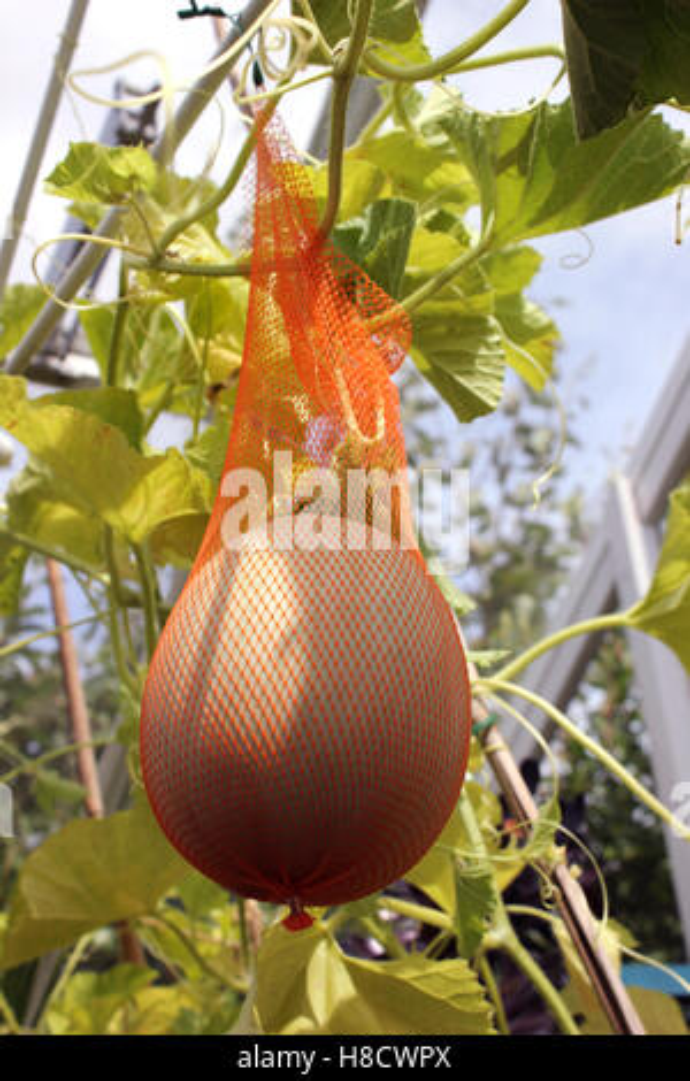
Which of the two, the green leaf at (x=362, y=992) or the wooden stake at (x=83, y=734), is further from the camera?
the wooden stake

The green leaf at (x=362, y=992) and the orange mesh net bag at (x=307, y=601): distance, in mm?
approx. 296 millimetres

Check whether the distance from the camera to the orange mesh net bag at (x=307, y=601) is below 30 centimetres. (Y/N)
N

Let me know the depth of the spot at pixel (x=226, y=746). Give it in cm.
approx. 60.2 centimetres

